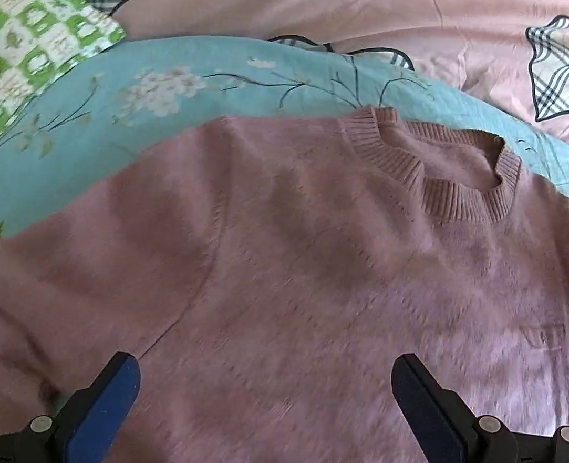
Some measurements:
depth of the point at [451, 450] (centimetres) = 6
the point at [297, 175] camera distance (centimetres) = 21
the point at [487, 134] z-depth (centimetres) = 27
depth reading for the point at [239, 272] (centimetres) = 18
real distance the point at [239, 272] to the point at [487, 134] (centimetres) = 27
